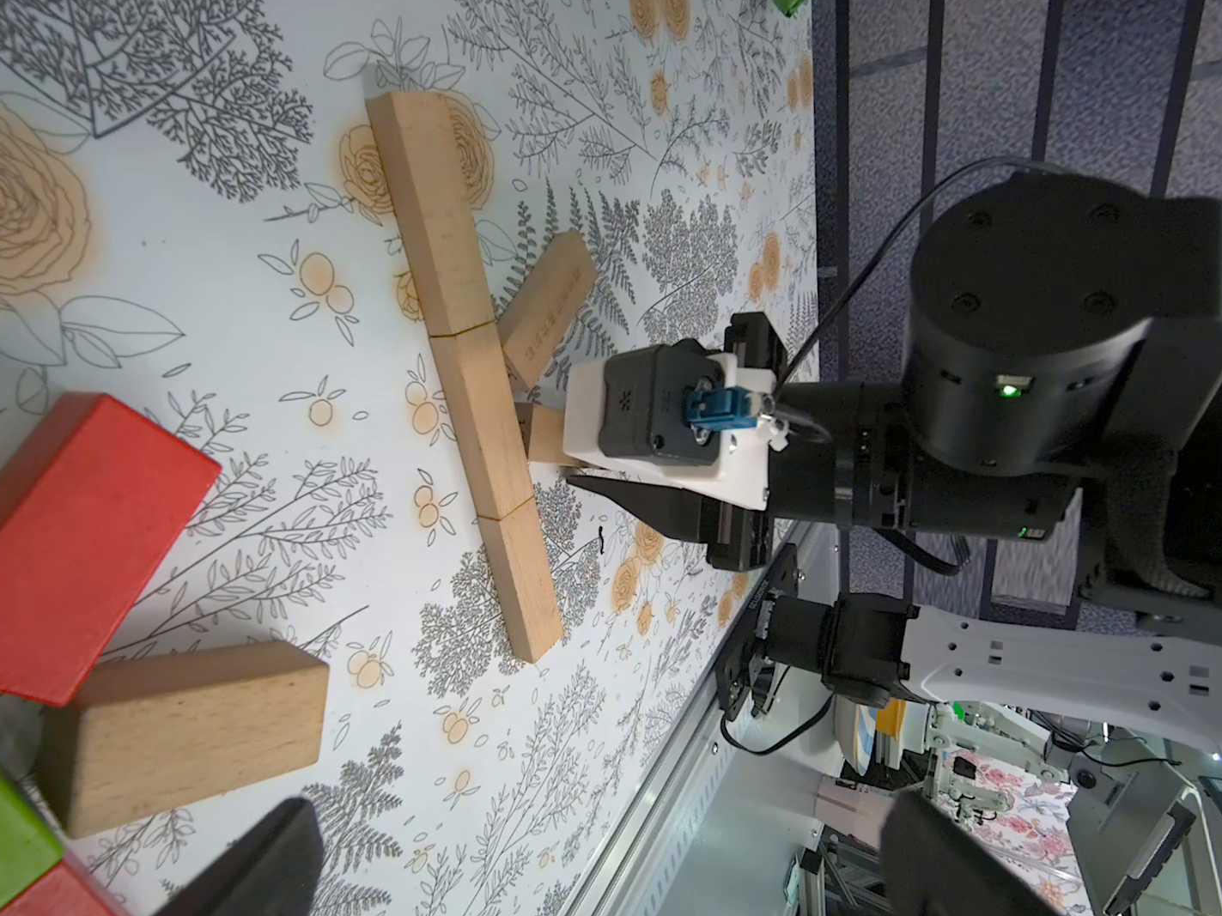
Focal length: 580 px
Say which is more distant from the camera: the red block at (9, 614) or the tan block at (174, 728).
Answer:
The tan block.
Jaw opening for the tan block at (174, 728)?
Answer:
About 4 centimeters.
